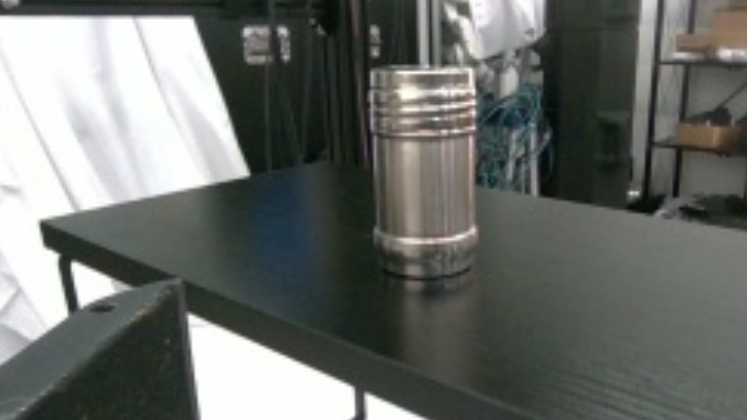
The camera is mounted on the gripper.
The length of the ribbed steel cylinder located at x=427, y=171 is about 81mm.
The ribbed steel cylinder located at x=427, y=171 is roughly 38mm across.
The photo places the ribbed steel cylinder located at x=427, y=171 at a depth of 251mm.
